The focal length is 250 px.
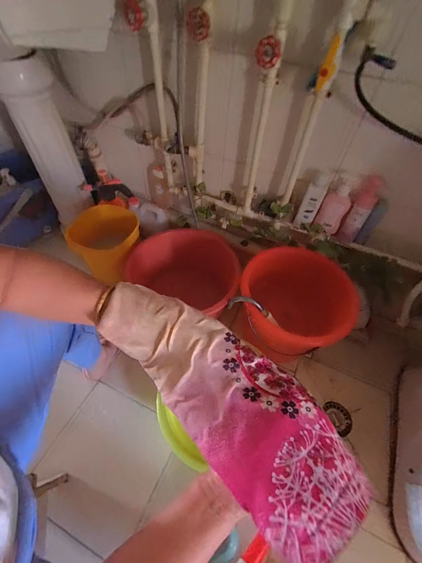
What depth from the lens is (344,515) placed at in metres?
0.238

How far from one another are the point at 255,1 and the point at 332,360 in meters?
0.958

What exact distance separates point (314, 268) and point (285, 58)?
52.1cm

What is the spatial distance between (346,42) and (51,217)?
1.090 metres

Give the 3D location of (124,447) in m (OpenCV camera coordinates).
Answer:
(-0.240, 0.459, 0.689)

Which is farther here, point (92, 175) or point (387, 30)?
point (92, 175)

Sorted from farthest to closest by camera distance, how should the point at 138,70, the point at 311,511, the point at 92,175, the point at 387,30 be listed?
the point at 92,175 > the point at 138,70 > the point at 387,30 > the point at 311,511

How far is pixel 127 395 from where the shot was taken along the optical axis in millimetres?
754

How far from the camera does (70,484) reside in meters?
0.630

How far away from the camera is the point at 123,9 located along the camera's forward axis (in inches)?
21.25

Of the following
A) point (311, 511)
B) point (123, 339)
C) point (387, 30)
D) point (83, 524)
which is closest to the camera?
point (311, 511)

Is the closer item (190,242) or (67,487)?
(67,487)

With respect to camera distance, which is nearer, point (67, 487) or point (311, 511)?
point (311, 511)

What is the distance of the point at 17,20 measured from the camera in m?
0.481

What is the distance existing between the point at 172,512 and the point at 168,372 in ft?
0.477

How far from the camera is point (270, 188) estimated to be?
756mm

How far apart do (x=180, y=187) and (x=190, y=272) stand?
0.304 m

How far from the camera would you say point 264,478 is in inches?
9.89

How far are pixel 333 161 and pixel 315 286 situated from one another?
355 mm

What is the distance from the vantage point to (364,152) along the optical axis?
2.090ft

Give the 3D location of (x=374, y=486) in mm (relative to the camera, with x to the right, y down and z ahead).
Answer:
(444, 553, 676)

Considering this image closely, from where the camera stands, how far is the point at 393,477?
675 mm

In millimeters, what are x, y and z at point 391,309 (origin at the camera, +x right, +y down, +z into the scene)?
(566, 89, 784)
